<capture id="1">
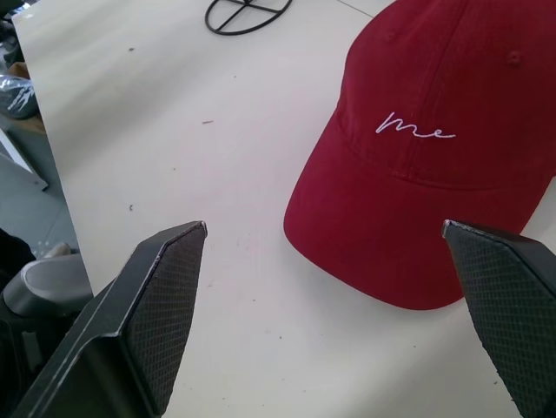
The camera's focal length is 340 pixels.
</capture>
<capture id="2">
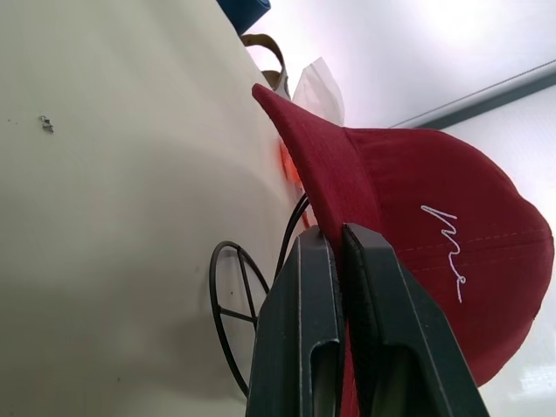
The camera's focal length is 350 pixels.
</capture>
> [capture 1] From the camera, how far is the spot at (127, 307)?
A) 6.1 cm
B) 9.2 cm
A
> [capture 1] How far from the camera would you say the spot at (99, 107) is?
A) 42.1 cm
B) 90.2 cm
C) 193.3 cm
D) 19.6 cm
A
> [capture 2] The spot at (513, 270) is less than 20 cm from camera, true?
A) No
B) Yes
B
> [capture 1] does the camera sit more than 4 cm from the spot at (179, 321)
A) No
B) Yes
B
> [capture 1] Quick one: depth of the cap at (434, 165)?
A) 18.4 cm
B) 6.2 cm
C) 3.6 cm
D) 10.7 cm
A
